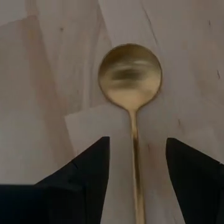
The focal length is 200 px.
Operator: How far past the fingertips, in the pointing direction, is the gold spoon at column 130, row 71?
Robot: 38 mm
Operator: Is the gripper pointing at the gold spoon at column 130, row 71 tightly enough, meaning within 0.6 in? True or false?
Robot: false
